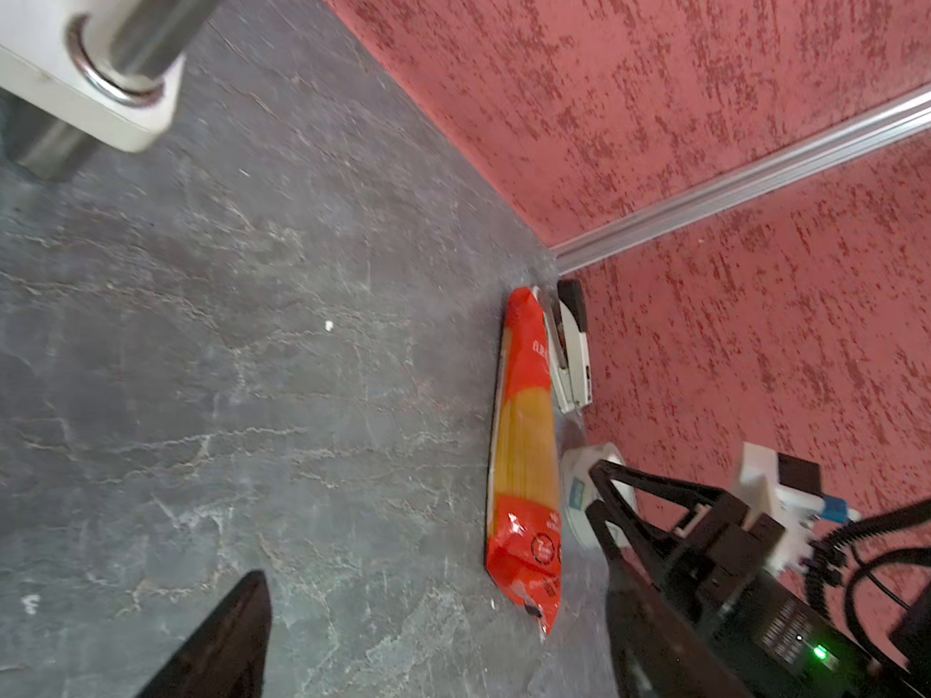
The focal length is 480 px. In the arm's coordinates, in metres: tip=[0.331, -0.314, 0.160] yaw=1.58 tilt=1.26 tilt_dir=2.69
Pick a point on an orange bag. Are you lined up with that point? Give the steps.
Orange bag: at (522, 476)
Going straight down, the gripper lands at: (83, 617)
Error right in the picture: about 0.294 m
Error up in the picture: about 0.103 m
Picture right, in the arm's axes = (cos(yaw), sin(yaw)) = (cos(1.58), sin(1.58)) = (-0.009, 1.000)
Picture up, in the arm's axes = (-sin(yaw), cos(yaw)) = (-1.000, -0.009)
Move = error right * picture right + error up * picture up = 0.294 * (-0.009, 1.000) + 0.103 * (-1.000, -0.009) = (-0.106, 0.293) m
Goal = tip + move = (0.331, -0.314) + (-0.106, 0.293) = (0.225, -0.021) m
Length of the move = sqrt((-0.106)^2 + 0.293^2) = 0.312 m
Lined up (within 0.02 m)? 0.312 >= 0.02, so no
